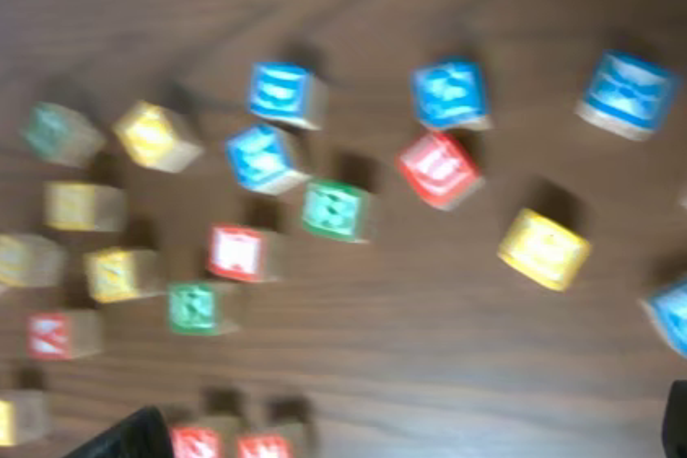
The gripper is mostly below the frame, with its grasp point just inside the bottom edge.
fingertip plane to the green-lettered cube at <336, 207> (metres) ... 0.21
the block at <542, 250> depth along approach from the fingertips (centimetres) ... 18
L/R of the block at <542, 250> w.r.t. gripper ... right
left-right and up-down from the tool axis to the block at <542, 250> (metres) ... right 0.07, down 0.04
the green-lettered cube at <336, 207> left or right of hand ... left
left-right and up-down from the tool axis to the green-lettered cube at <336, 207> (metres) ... left 0.04, down 0.03
